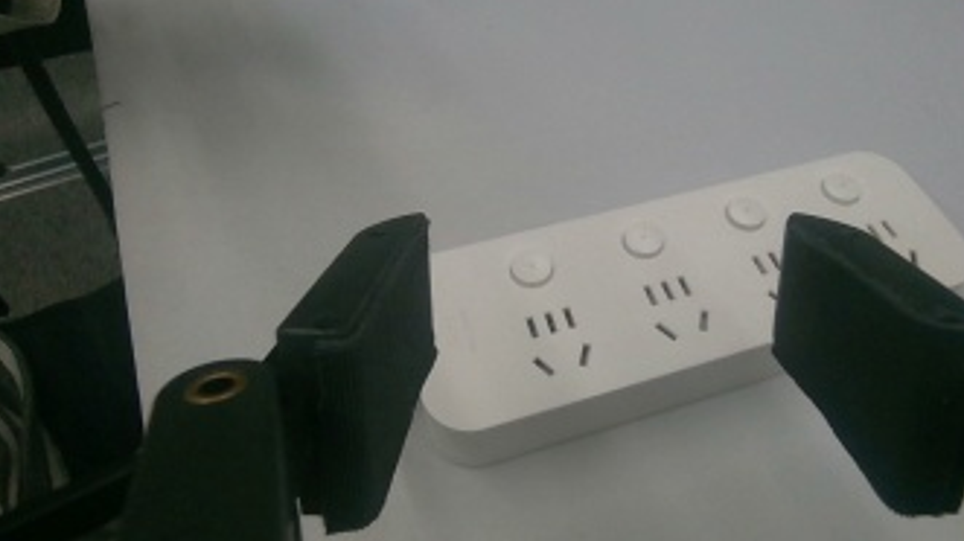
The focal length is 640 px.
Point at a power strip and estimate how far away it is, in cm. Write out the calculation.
Location: (607, 312)
Edge pixels: (658, 201), (716, 390)
Size in pixels = sqrt((716 - 658)^2 + (390 - 201)^2) = 198 px
Physical size ≈ 7.2 cm
Distance from the camera = focal length * physical size / size in pixels = 640 * 7.2 / 198 = 23.3 cm
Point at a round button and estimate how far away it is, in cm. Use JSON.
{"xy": [744, 210], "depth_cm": 24.1}
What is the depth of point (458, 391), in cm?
19.7
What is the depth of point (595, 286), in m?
0.22
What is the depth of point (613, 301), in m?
0.22
